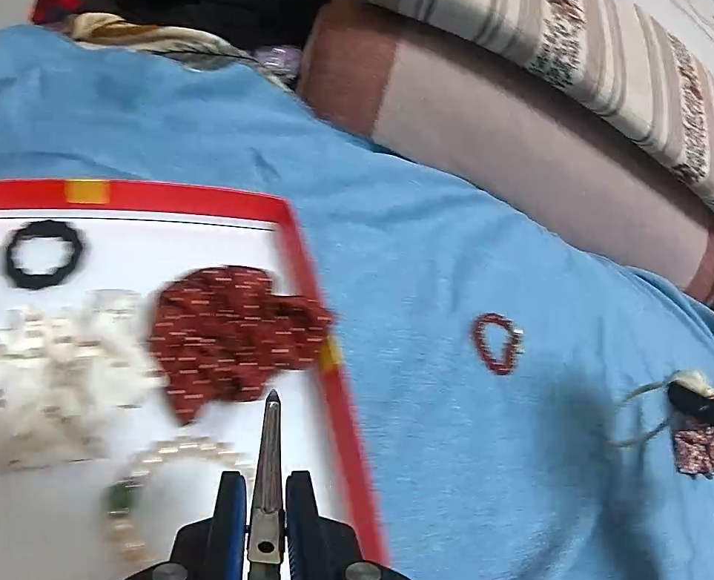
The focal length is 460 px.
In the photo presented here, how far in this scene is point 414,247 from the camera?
15.71 inches

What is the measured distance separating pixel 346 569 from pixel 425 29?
61.7cm

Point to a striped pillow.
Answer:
(553,12)

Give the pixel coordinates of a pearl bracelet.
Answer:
(152, 464)

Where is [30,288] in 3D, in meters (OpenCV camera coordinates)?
(-0.180, -0.008, 0.209)

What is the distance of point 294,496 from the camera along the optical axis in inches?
3.87

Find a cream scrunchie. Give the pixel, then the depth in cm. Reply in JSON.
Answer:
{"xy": [47, 390], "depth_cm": 14.3}

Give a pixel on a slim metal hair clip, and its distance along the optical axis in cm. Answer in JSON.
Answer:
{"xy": [268, 464], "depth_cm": 11.2}

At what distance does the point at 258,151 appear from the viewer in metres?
0.404

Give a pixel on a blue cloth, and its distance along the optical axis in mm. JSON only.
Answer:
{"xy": [160, 116], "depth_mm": 406}

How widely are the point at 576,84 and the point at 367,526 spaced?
0.575 meters

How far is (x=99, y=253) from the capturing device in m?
0.248

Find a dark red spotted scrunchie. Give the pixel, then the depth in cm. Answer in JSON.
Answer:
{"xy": [234, 337], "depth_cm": 21.1}

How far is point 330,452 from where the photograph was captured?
0.215 metres

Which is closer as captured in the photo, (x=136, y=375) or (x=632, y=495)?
(x=136, y=375)

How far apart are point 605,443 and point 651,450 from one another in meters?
0.080

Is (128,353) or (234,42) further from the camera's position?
(234,42)

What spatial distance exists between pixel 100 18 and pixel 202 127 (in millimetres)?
305

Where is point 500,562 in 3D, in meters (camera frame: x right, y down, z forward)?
(0.088, 0.145, 0.215)

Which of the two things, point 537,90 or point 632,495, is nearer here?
point 632,495

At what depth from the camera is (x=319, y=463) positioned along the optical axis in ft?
0.689

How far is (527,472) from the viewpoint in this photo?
27.0cm

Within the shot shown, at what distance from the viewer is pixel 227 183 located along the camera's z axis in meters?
0.359
